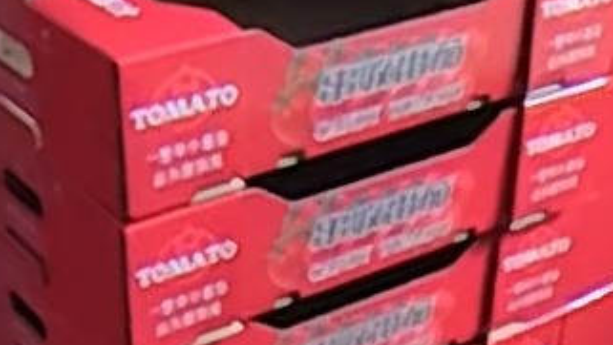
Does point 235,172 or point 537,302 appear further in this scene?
point 537,302

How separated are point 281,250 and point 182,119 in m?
0.134

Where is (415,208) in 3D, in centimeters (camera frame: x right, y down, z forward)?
(7.5, 2.5, 88.9)

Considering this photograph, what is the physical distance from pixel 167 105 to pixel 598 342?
534 millimetres

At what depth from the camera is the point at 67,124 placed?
0.804 meters

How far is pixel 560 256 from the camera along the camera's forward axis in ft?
3.311

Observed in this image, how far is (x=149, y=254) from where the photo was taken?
2.482 feet

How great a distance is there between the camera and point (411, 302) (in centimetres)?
93.3

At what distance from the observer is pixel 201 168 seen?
2.482 ft

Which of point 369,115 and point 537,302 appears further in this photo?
point 537,302

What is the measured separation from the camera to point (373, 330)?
92.1cm

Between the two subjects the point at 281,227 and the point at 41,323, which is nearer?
the point at 281,227

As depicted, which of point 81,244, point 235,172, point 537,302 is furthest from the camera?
point 537,302

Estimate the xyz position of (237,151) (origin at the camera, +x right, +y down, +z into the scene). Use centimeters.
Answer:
(-4.1, -1.3, 76.9)

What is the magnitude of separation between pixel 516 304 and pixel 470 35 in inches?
9.82

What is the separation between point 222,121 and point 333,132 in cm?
8.9

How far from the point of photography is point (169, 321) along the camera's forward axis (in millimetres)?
786

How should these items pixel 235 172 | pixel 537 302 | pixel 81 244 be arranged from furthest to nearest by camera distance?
1. pixel 537 302
2. pixel 81 244
3. pixel 235 172

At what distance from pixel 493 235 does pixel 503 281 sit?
45 mm

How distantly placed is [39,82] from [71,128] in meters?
0.035

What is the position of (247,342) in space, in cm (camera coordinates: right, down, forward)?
(-3.9, 11.2, 84.2)

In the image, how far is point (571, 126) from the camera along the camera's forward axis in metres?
0.944

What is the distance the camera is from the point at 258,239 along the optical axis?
0.810m
